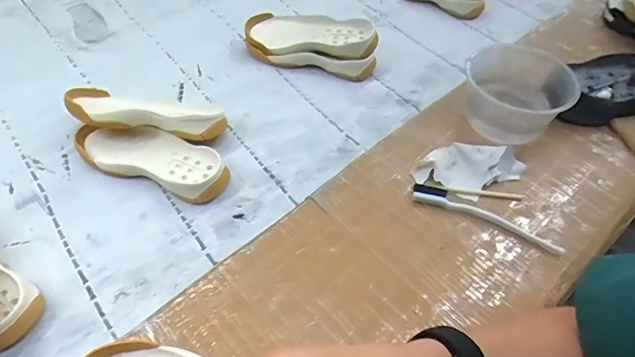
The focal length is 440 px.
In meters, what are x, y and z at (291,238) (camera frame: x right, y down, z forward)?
(-0.028, 0.066, 0.485)

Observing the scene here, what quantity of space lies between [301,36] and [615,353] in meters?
0.608

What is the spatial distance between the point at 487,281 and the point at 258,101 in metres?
0.410

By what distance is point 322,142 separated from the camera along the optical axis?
624mm

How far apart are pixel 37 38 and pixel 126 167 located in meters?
0.374

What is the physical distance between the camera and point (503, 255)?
482 mm

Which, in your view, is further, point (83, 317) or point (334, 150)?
point (334, 150)

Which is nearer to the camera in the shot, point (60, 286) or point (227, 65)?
point (60, 286)

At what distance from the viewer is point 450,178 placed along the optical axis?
549 mm

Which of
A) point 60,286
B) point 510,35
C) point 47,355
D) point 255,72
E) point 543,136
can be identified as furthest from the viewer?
point 510,35

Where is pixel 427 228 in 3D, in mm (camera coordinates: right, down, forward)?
(124, 57, 502)

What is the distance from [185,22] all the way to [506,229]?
641 millimetres

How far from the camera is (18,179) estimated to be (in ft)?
1.873

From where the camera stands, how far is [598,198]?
1.767 ft

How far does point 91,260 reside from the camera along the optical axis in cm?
50.2

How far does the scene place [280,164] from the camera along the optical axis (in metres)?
0.591

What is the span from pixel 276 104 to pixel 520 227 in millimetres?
377

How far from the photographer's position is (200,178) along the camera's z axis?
1.830 ft

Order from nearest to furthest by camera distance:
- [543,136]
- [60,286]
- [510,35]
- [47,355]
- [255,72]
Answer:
1. [47,355]
2. [60,286]
3. [543,136]
4. [255,72]
5. [510,35]

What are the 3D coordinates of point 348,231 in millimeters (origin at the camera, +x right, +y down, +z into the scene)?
(34, 59, 495)

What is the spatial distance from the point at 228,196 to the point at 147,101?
223mm

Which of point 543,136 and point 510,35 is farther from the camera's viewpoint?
point 510,35

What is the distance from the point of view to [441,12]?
0.869 meters
